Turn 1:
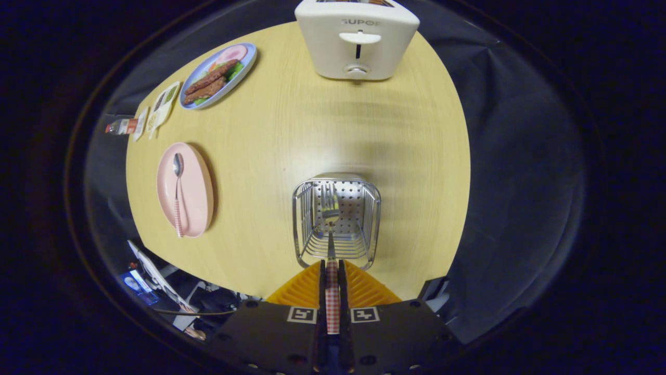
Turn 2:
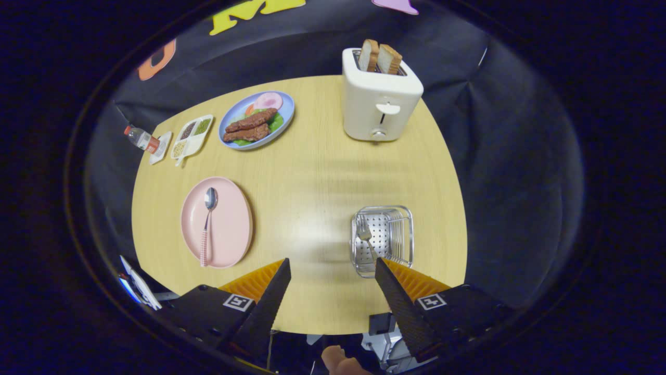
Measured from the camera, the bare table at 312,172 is three hundred thirty-four millimetres away.
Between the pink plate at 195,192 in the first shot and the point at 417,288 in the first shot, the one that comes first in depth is the pink plate at 195,192 in the first shot.
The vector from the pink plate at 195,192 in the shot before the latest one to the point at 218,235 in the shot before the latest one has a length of one hundred ten millimetres.
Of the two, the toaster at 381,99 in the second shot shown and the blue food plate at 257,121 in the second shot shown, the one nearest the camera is the toaster.
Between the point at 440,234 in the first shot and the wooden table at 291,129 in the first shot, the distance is three hundred thirty-five millimetres.
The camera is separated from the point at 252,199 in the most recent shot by three hundred ten millimetres.
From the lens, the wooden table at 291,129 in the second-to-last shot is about two hundred thirty-six millimetres away.
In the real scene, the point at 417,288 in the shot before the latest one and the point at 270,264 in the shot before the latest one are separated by three hundred twenty-seven millimetres, point to point.
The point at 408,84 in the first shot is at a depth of two hundred thirteen millimetres.
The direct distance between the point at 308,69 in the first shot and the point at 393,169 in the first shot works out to two hundred forty-six millimetres.
